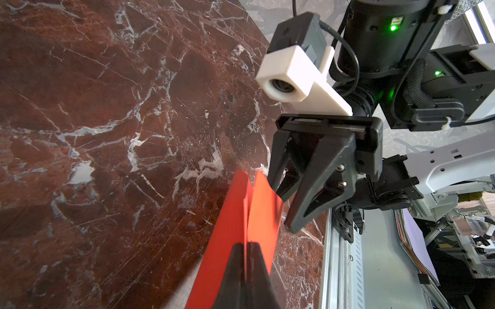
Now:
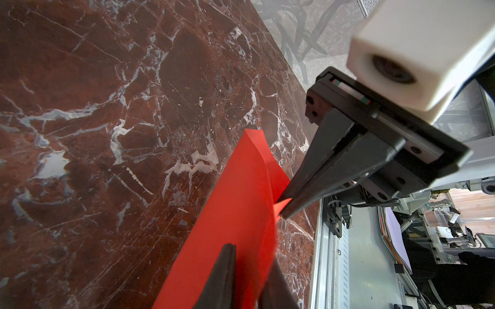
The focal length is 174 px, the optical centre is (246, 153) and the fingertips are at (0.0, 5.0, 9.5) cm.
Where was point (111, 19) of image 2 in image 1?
[129, 49]
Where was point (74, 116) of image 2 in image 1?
[99, 131]
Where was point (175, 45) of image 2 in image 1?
[183, 66]
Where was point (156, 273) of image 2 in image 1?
[167, 269]
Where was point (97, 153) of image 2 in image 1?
[117, 162]
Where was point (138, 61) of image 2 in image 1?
[150, 82]
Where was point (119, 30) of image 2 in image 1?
[135, 57]
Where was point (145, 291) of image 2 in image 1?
[157, 285]
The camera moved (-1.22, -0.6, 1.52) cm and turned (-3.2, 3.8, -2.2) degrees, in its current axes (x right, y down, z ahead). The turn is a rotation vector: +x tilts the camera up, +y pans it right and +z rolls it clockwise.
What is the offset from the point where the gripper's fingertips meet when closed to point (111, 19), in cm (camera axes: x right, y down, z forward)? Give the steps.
Match in image 1: (129, 49)
Lens distortion: small
With the camera's turn undone = (129, 49) rotated by (3.2, -3.8, 2.2) degrees = (111, 25)
Disparity in y = 25 - 19 = 6 px, too small to triangulate
Depth ~ 19.1 cm
Right of the camera ~ -14.9 cm
Down from the camera ~ -13.9 cm
Offset = (right, down, depth) - fingertips = (-14.9, -13.9, 19.1) - (0.0, 5.0, 9.5) = (-14.9, -18.9, 9.6) cm
Between the fingers? no
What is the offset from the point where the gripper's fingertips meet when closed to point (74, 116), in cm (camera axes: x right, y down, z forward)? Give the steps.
Match in image 1: (99, 131)
Lens distortion: small
With the camera's turn undone = (99, 131) rotated by (3.2, -3.8, 2.2) degrees = (78, 113)
Disparity in x = 78 - 74 = 4 px, too small to triangulate
Depth ~ 14.2 cm
Right of the camera ~ -14.1 cm
Down from the camera ~ -2.8 cm
Offset = (right, down, depth) - fingertips = (-14.1, -2.8, 14.2) - (0.0, 5.0, 9.5) = (-14.1, -7.8, 4.7) cm
Between the fingers? no
